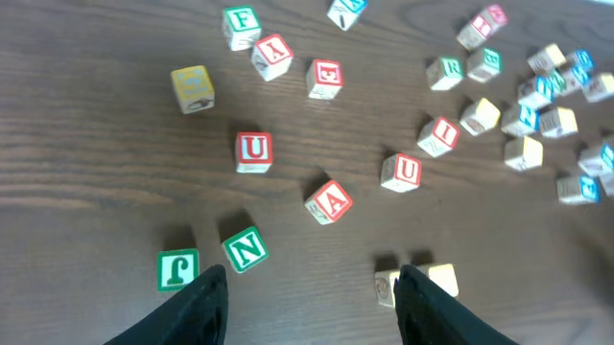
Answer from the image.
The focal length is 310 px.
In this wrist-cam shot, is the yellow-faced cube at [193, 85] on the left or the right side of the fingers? left
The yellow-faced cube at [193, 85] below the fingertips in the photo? no
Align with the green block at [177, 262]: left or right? left
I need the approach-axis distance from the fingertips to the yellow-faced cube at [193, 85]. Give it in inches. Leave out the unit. 8.6
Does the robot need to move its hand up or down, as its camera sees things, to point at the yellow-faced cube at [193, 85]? up
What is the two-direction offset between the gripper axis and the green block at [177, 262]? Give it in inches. 4.0 left, then 3.8 down
